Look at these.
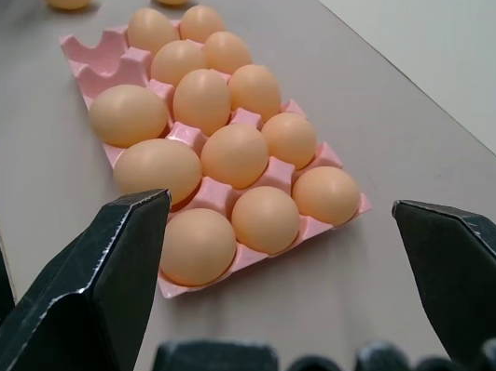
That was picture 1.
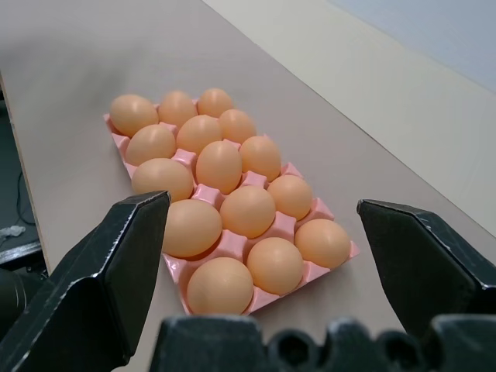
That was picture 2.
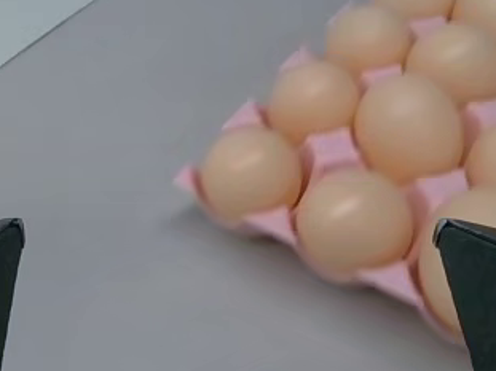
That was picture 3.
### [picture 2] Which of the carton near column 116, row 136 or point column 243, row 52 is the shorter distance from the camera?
The carton near column 116, row 136 is closer.

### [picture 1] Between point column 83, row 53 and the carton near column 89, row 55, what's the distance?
It's about 0.6 cm.

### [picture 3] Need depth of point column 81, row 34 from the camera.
About 36.2 cm.

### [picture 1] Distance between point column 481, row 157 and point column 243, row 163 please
About 22.9 cm apart.

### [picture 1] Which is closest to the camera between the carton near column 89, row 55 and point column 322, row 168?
The nearer one is point column 322, row 168.

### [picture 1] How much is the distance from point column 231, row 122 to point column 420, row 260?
18.4 cm

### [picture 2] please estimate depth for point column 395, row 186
The camera is 34.2 cm from point column 395, row 186.

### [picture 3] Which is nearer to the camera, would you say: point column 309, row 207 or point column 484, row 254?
That would be point column 484, row 254.

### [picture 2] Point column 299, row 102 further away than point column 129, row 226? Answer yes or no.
yes

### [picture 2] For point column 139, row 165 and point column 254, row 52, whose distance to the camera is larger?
Point column 254, row 52 is deeper.

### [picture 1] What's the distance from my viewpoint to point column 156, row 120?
23.5 cm from the camera.

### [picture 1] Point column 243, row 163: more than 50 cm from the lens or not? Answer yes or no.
no

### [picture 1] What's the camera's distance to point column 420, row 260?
About 8.9 cm from the camera.

